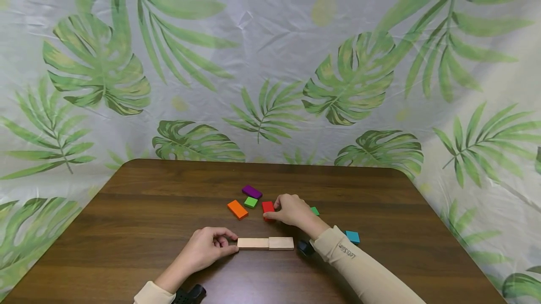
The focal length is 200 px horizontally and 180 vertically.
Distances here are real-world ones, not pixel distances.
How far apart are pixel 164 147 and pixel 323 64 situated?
0.555 meters

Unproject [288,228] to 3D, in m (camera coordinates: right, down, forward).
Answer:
(0.056, 0.216, 0.527)

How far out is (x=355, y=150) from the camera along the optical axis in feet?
2.252

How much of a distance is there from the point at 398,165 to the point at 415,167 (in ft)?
0.178

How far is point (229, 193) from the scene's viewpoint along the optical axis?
613 millimetres

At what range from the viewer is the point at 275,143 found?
66.5 cm

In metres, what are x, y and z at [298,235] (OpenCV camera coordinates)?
(0.078, 0.225, 0.503)

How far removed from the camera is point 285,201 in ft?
1.634

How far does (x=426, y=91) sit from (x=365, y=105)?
0.149 metres

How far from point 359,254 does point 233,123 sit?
46.3cm

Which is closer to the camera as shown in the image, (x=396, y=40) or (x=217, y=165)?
(x=396, y=40)

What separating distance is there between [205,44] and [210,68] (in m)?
0.057

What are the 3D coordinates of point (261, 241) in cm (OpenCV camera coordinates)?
(-1.2, 23.5, 48.8)

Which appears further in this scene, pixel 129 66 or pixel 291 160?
pixel 291 160

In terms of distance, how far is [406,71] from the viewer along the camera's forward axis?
486 mm

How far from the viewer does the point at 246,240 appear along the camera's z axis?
0.488 meters

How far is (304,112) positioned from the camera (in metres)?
0.574

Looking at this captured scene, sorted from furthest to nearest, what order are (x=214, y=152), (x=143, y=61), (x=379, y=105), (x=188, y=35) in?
1. (x=214, y=152)
2. (x=379, y=105)
3. (x=143, y=61)
4. (x=188, y=35)

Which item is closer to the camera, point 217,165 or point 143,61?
point 143,61

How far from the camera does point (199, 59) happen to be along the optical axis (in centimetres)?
47.2

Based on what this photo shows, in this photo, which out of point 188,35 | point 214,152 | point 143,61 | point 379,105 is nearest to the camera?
point 188,35

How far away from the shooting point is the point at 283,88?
0.513m

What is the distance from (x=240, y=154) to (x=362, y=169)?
1.519 ft
